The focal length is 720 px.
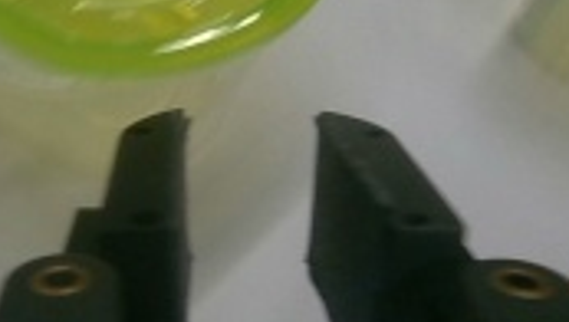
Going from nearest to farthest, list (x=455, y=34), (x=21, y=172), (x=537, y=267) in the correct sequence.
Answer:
(x=537, y=267) → (x=21, y=172) → (x=455, y=34)

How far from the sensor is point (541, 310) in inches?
2.91

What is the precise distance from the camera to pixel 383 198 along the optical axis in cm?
8.9

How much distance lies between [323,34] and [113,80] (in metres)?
0.12

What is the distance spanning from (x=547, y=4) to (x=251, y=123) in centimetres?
12.2

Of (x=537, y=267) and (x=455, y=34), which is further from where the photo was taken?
(x=455, y=34)

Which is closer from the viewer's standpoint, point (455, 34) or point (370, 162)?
point (370, 162)

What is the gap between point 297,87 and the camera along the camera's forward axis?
223mm

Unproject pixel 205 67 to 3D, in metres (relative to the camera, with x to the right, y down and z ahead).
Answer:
(-0.015, -0.018, 0.137)

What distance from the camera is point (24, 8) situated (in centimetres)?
13.6

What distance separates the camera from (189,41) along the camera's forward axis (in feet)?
0.45

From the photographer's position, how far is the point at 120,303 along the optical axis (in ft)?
0.25

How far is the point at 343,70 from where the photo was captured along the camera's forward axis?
0.23m

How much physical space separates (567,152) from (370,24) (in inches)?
2.96

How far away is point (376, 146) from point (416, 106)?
0.13 meters

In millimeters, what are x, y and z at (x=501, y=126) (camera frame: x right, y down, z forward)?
(68, -11, 236)

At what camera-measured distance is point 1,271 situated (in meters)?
0.17

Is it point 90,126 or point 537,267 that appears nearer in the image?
point 537,267

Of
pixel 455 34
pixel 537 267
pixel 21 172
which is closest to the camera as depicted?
pixel 537 267

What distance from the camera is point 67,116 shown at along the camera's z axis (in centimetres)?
19.4

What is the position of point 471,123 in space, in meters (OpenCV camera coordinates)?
(0.058, -0.012, 0.234)

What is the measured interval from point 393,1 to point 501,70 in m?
0.04
